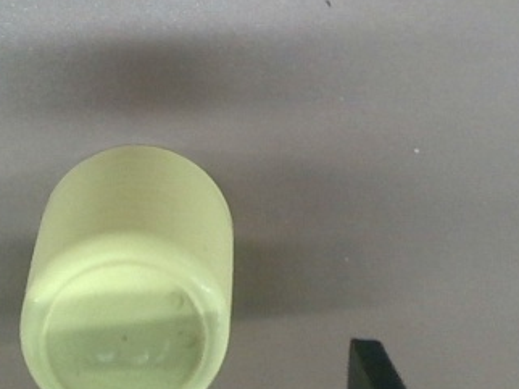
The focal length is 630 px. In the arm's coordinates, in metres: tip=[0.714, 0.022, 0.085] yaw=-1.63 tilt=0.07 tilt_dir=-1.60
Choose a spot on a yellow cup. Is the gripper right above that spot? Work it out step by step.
Yellow cup: at (132, 286)
Where the gripper would land: (170, 346)
Gap right in the image ≈ -0.010 m
Gap up in the image ≈ 0.017 m
Image right, in the arm's axes = (cos(yaw), sin(yaw)) = (cos(-1.63), sin(-1.63)) = (-0.059, -0.998)
Image up, in the arm's axes = (-sin(yaw), cos(yaw)) = (0.998, -0.059)
Move = gap right × image right + gap up × image up = -0.010 × (-0.059, -0.998) + 0.017 × (0.998, -0.059) = (0.018, 0.009) m
Goal = tip + move = (0.714, 0.022) + (0.018, 0.009) = (0.732, 0.031) m
Distance to move = √(0.018² + 0.009²) = 0.02012 m
Lined up (within 0.02 m)? 0.02012 ≥ 0.02, so no
